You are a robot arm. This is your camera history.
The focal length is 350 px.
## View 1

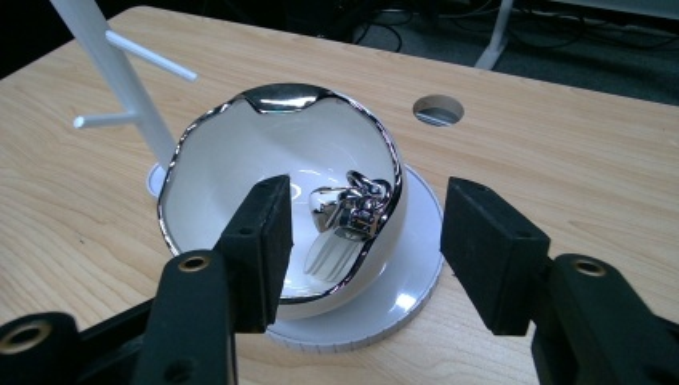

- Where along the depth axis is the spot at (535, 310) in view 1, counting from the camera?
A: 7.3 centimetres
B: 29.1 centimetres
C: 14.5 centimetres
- A
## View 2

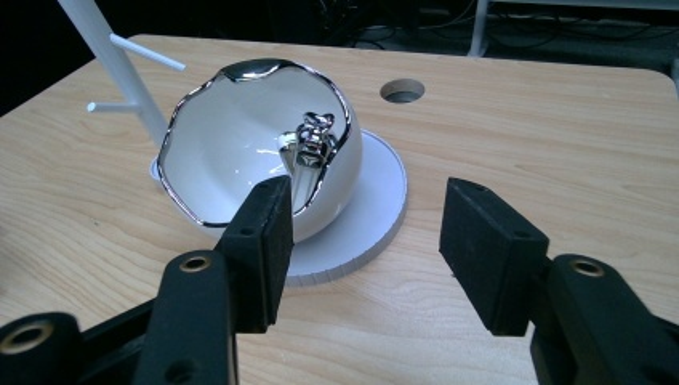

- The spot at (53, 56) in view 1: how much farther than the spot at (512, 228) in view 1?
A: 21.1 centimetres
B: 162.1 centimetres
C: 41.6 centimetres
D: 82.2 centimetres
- C
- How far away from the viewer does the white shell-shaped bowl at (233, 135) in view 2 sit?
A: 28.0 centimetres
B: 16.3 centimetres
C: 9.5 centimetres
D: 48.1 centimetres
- A
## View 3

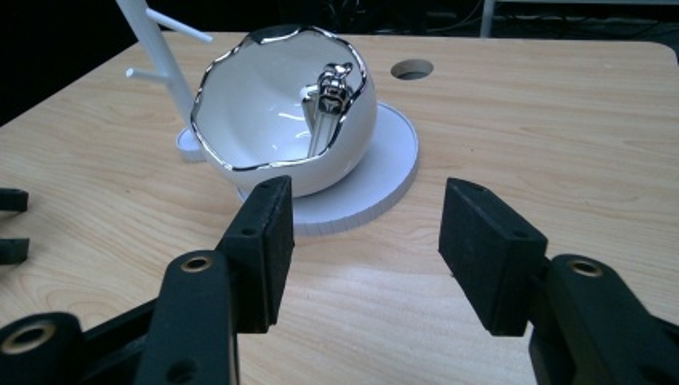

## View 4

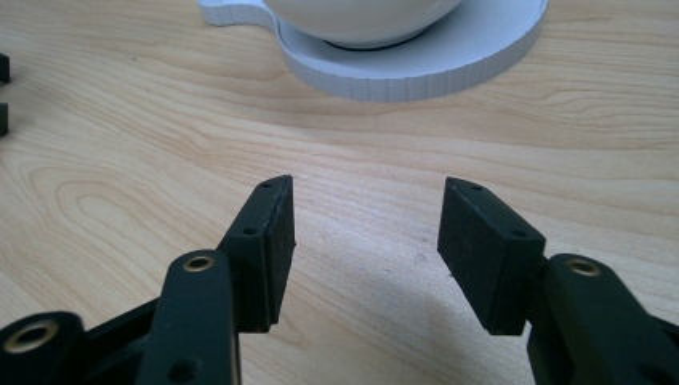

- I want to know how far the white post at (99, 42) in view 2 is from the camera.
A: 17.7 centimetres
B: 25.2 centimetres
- B
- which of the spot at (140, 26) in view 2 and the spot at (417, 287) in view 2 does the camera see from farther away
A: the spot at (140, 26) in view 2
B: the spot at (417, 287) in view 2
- A
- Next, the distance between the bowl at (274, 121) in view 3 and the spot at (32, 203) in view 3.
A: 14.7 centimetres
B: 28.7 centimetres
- B
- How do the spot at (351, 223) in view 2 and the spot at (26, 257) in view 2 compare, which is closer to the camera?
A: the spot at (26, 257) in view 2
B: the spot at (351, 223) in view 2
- B
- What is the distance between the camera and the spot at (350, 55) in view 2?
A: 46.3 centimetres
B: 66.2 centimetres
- A
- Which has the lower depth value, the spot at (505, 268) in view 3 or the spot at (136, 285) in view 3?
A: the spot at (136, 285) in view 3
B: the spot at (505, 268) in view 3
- B
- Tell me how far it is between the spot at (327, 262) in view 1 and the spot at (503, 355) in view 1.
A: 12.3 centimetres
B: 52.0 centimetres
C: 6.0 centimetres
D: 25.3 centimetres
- A
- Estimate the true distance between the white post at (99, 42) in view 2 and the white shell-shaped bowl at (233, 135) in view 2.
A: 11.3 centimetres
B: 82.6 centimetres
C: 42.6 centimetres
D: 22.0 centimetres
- A
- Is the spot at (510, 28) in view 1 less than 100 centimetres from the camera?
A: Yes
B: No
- B
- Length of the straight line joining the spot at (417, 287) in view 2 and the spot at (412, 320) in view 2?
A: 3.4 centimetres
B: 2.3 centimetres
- B
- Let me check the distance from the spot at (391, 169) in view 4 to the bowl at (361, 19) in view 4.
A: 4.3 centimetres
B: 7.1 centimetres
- B
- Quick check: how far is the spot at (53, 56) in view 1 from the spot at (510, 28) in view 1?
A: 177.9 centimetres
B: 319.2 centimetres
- A
